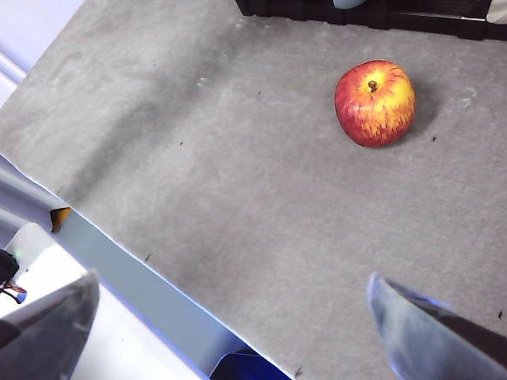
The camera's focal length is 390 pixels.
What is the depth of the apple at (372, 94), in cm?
36.2
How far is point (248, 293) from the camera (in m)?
0.393
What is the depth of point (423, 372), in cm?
10.4
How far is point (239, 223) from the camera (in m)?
0.431
